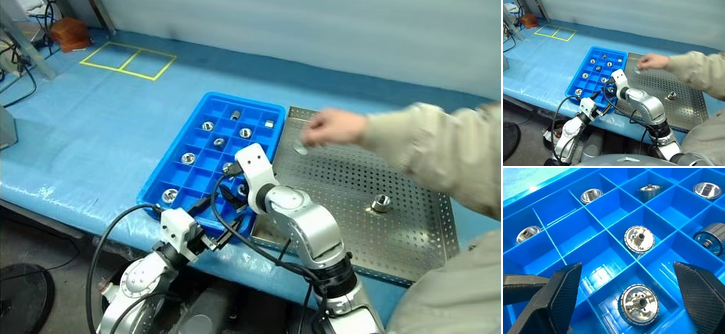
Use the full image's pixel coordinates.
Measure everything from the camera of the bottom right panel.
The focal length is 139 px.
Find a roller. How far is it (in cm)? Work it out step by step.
Location: (638, 304)
Edges: (618, 301), (658, 308)
Apparent size = √((658 − 618)² + (308 − 301)²) = 41 px
Actual size ≈ 3.4 cm
Depth = focal length × actual size ÷ apparent size = 139 × 3.4 ÷ 41 = 11.5 cm
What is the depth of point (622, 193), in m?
0.185
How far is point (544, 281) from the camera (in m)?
0.103
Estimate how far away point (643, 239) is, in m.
0.157
